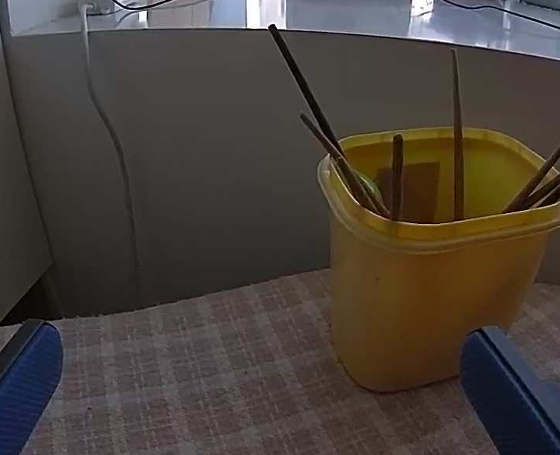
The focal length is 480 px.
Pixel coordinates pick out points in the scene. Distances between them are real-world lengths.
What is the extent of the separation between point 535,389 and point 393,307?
0.171 meters

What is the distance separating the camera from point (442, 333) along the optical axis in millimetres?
263

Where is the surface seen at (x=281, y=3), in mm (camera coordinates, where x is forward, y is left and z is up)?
(555, -5, 279)

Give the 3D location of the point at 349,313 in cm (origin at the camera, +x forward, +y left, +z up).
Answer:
(28.4, -4.2, -5.1)

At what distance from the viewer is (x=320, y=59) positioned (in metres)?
0.394

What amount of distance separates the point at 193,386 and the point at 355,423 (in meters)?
0.108

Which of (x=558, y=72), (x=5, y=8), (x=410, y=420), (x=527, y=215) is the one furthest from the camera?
(x=5, y=8)

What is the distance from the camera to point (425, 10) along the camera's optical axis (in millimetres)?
538

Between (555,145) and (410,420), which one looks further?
(555,145)

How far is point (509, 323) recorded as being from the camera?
281 mm

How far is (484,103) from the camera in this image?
38.0 cm

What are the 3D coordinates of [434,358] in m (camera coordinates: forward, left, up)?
(0.280, -0.096, -0.082)

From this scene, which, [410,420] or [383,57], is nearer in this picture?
[410,420]

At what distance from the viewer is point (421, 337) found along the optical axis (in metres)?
0.261

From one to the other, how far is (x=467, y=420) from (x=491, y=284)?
99mm

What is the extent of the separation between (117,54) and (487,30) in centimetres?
37.8

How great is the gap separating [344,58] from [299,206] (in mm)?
152

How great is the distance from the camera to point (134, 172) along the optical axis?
496 millimetres

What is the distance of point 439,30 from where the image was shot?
41.3 centimetres

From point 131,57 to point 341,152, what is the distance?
264mm

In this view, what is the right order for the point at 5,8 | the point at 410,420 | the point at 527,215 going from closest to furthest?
the point at 527,215 → the point at 410,420 → the point at 5,8

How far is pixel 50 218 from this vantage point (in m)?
0.570
